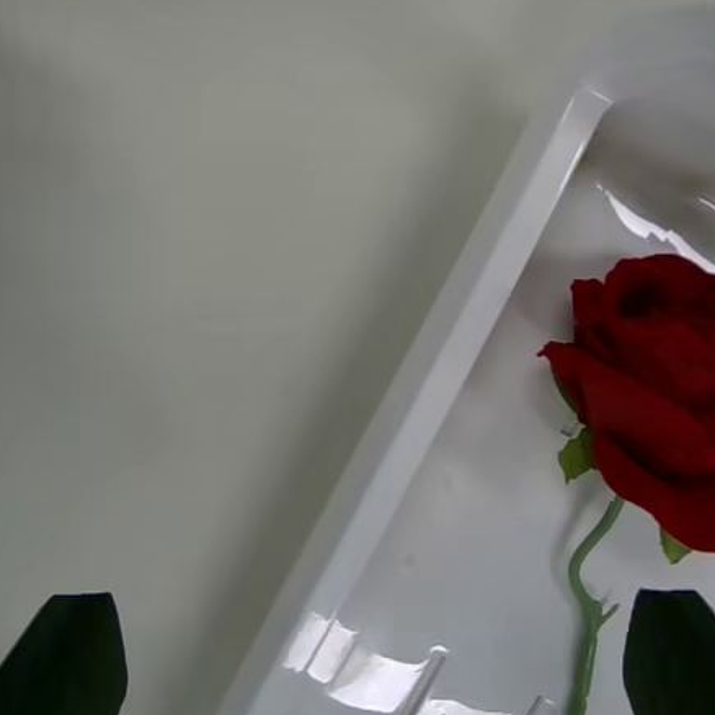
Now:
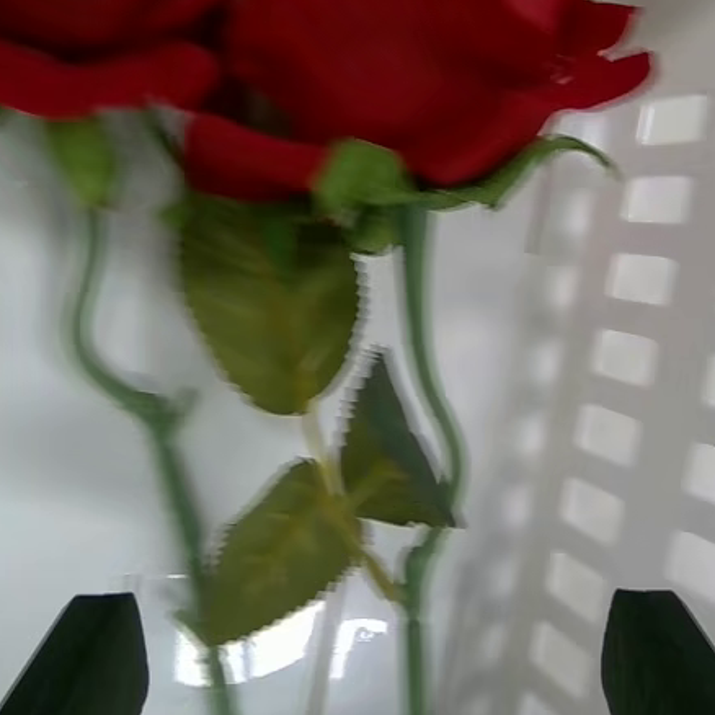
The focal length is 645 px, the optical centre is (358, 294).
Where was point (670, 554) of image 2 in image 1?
out of view
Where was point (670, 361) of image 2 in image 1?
out of view
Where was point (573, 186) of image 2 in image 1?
out of view
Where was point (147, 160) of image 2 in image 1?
hidden
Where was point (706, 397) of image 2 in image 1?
out of view
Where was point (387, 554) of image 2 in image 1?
out of view
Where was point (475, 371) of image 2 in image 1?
out of view
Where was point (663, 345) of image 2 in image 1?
out of view
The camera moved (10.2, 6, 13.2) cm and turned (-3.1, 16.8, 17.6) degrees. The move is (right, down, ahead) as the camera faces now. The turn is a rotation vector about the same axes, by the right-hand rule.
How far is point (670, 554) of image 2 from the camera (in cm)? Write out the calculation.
Same point in image 1: out of view, so can't triangulate
Depth by eye ≈ 18.0 cm
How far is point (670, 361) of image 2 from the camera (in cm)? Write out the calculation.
Same point in image 1: out of view, so can't triangulate
Depth by eye ≈ 19.0 cm
